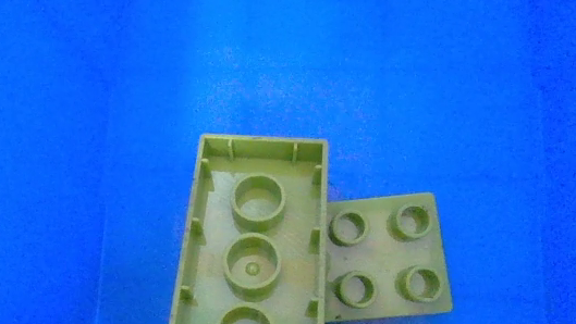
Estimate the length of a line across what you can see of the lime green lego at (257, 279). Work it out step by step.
True size ≈ 3.2 cm
Endpoints: (178, 276), (325, 283)
Size in pixels = √((325 - 178)² + (283 - 276)²) = 147 px
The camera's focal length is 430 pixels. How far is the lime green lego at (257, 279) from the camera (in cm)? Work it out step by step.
Depth = focal length · true size / size in pixels = 430 · 3.2 / 147 = 9.4 cm
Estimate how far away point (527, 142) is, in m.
0.121
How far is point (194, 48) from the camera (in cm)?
13.7
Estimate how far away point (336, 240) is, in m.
0.110
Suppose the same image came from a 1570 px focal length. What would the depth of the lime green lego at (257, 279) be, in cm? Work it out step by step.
Depth = focal length · true size / size in pixels = 1570 · 3.2 / 147 = 34.2 cm
